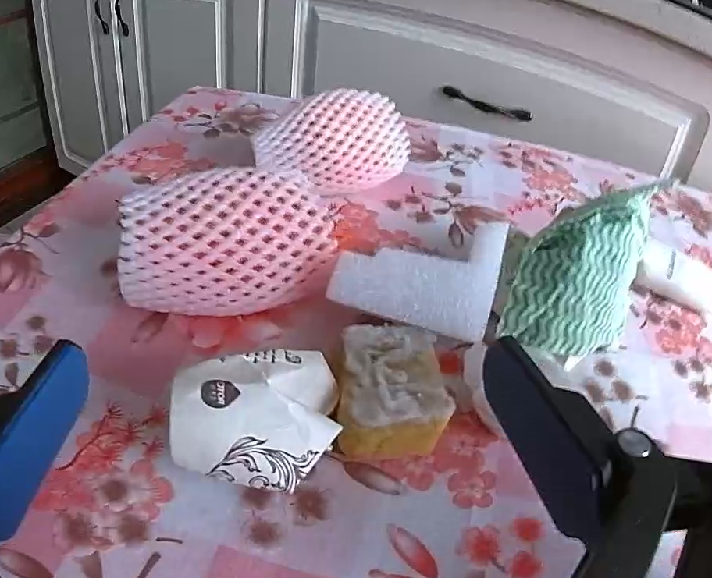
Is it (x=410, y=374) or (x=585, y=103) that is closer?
(x=410, y=374)

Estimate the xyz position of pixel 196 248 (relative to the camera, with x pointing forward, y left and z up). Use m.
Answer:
(0.231, 0.080, 0.019)

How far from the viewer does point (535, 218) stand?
391mm

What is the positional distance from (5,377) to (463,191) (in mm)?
372

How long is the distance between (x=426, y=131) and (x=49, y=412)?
1.544ft

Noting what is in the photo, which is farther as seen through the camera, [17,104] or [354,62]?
[17,104]

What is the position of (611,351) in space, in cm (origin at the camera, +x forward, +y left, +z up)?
(28.6, -17.0, -4.7)

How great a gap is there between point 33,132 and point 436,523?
1.596 m

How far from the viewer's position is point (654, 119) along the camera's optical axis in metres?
0.509

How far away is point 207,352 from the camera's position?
252 mm

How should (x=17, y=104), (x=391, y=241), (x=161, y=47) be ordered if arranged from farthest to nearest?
(x=17, y=104) → (x=161, y=47) → (x=391, y=241)

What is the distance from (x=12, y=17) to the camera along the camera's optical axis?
95.8 centimetres

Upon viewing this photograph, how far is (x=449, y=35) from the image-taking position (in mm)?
568

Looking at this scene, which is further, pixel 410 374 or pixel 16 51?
pixel 16 51

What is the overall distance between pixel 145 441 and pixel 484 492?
16.2cm

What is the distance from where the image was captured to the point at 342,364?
233 millimetres

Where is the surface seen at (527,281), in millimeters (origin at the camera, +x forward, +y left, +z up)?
(244, -91, 2)

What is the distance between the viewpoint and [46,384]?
3.35 inches

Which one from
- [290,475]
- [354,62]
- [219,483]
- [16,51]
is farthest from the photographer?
[16,51]

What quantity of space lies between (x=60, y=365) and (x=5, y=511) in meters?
0.038

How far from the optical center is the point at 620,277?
243mm

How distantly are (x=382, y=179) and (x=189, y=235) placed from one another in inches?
7.42

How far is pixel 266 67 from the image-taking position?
0.715 meters
